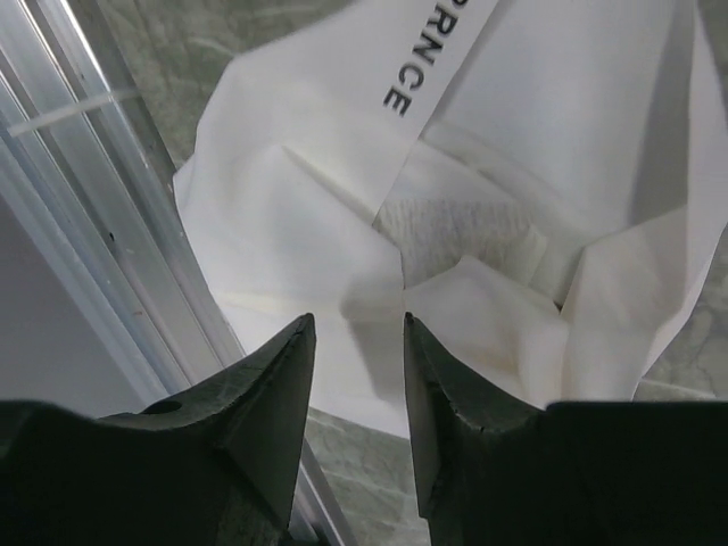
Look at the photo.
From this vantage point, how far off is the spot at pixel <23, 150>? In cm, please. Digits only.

19.5

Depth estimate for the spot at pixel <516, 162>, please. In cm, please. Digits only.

14.6

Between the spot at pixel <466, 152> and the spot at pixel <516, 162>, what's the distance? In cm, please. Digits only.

1.7

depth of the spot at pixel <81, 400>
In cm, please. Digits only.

28.9

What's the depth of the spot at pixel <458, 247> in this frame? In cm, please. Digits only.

15.5

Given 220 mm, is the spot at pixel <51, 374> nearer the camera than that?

No.

